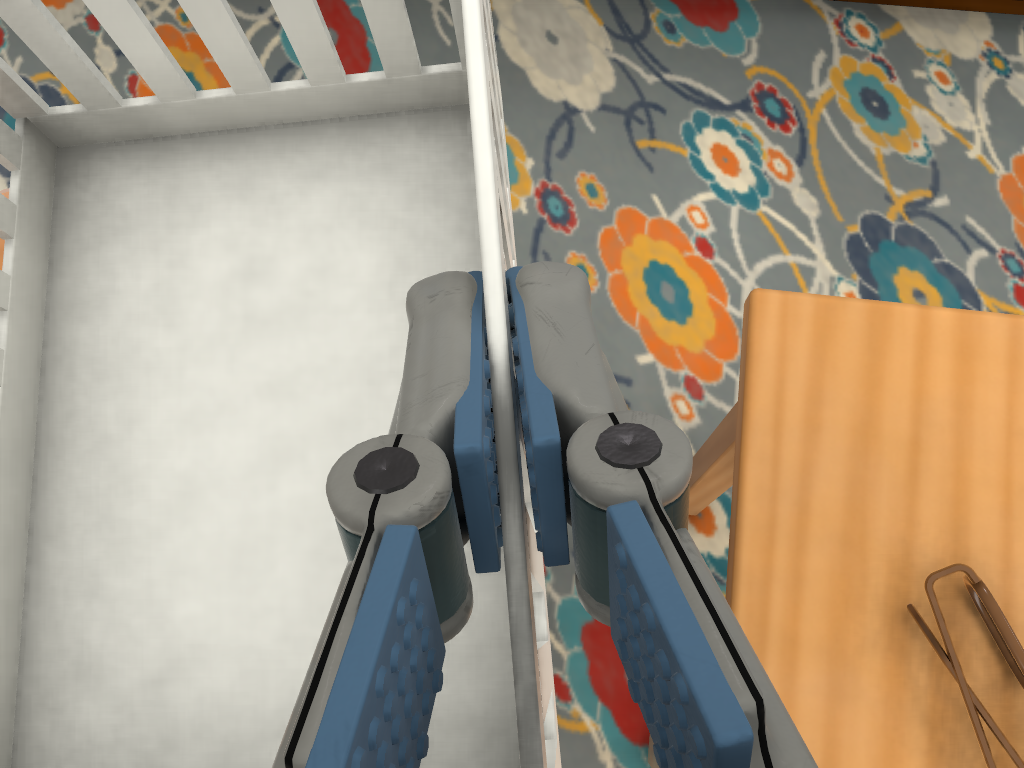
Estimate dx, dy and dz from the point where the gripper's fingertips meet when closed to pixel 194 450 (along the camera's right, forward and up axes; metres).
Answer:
(-0.086, 0.098, -0.019)

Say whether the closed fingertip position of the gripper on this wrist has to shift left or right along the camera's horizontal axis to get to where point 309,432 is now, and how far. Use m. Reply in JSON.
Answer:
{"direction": "left", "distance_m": 0.054}

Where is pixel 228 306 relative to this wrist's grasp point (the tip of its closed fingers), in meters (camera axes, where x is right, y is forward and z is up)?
(-0.080, 0.109, 0.021)

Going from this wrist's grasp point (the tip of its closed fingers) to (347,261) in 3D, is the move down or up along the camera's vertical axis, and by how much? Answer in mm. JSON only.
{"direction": "up", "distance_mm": 34}

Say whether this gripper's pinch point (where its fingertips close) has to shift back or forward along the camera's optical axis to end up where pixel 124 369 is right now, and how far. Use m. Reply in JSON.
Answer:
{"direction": "forward", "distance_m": 0.106}

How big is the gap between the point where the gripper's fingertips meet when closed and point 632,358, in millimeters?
764

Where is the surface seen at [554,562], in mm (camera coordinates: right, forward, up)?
(6, 119, -25)

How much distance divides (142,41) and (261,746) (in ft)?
0.594

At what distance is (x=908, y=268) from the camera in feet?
2.963

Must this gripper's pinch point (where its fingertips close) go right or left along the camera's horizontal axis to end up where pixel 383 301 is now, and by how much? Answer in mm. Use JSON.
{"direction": "left", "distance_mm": 35}

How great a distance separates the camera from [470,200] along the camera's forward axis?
0.250 meters

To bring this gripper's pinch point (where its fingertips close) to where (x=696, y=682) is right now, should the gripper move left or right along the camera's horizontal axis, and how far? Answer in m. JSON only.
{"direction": "right", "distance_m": 0.018}

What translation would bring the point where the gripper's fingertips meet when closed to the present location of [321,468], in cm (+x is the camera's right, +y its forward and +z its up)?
(-5.0, 9.4, -2.4)

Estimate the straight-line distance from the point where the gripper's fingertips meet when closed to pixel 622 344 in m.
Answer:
0.768

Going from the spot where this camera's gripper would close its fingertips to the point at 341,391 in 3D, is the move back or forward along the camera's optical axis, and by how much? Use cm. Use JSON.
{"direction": "forward", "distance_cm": 10.0}

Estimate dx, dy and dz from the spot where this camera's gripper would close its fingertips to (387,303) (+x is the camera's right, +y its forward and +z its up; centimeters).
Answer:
(-3.4, 10.6, 2.2)

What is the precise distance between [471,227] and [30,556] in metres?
0.149

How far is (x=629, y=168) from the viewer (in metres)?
0.951

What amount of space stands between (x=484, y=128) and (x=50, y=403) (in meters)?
0.171

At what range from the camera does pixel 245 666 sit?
0.218 m
